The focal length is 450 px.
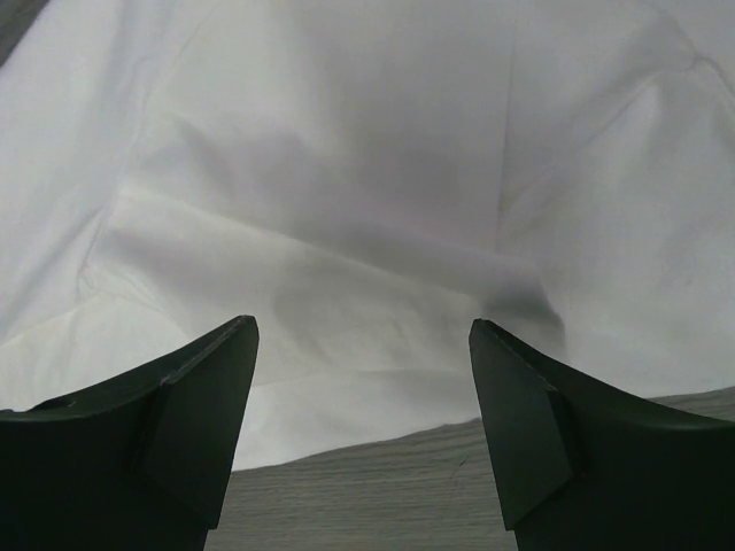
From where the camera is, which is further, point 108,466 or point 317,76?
point 317,76

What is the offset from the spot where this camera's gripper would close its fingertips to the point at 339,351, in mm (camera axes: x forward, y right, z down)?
(49, -10, 16)

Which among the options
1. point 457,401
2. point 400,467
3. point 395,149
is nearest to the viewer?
point 395,149

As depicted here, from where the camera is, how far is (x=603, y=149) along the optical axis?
0.14 metres

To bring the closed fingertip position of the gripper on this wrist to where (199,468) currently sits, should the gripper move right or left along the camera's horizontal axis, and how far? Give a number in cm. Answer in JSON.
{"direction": "left", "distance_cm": 3.6}

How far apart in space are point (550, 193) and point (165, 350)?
200 millimetres

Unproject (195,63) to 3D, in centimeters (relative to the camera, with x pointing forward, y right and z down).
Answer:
(17.8, -6.9, -8.4)

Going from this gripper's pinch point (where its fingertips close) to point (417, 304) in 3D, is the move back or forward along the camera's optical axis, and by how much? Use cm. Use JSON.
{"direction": "forward", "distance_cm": 2.8}

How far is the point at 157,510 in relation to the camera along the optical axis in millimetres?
82

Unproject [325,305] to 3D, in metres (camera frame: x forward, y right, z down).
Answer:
(0.193, -0.019, 0.013)

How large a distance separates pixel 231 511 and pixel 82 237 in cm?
17.6

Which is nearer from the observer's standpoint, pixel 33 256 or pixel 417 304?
pixel 417 304

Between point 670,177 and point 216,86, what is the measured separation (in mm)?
164

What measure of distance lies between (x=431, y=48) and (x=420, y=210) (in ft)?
0.18

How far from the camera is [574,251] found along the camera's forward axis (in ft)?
0.49

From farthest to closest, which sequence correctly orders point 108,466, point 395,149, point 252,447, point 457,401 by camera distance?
point 252,447 → point 457,401 → point 395,149 → point 108,466

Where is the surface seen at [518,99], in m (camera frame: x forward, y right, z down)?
(0.142, 0.047, -0.056)

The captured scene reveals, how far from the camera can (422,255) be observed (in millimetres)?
171

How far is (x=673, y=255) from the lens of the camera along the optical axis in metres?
0.14

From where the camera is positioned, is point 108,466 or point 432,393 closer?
point 108,466

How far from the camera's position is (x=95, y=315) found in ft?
0.81

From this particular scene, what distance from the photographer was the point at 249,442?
0.24 metres

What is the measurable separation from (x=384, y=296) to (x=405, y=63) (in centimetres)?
8.6

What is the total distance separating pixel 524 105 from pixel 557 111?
1.0 cm

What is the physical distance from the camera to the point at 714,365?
146mm

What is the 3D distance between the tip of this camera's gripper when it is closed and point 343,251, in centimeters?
4.3

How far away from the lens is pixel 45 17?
19.6 cm
